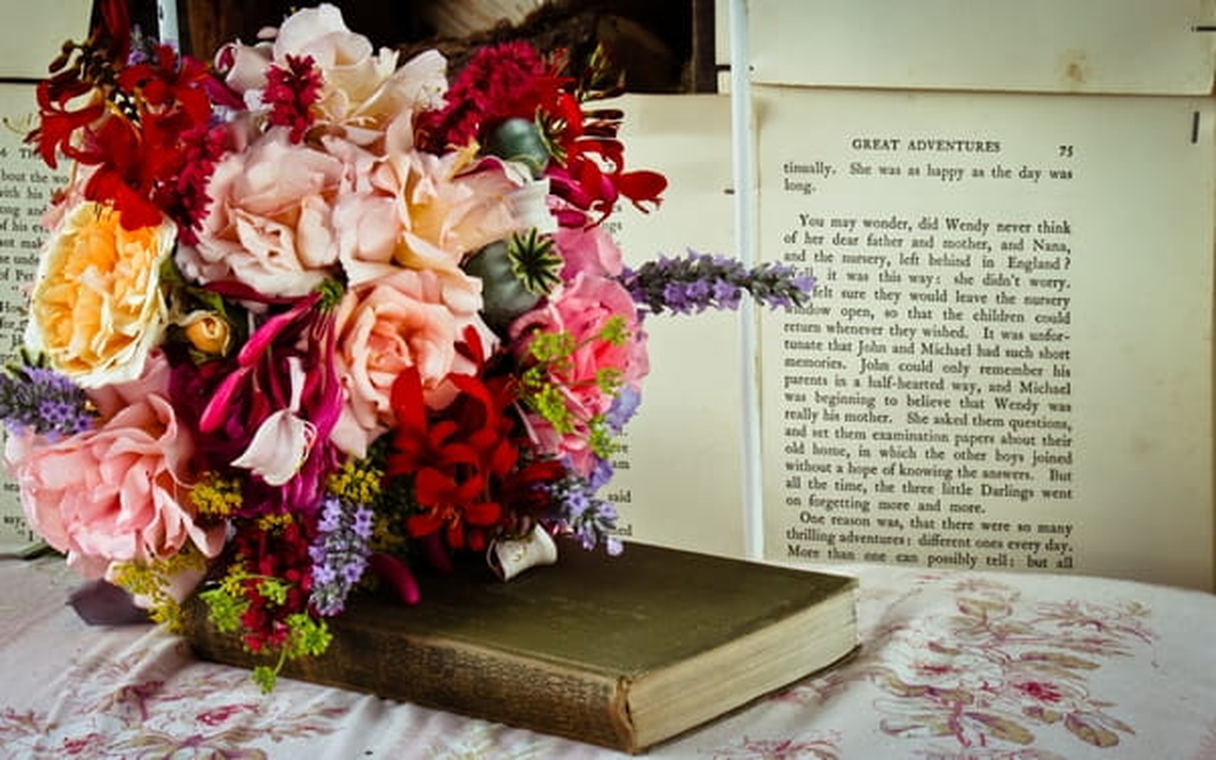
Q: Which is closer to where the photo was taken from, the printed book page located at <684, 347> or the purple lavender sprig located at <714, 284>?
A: The purple lavender sprig.
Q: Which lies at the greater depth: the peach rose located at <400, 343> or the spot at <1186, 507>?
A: The spot at <1186, 507>.
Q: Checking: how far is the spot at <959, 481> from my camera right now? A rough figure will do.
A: About 823 mm.
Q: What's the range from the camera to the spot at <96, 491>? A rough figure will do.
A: About 636 mm.
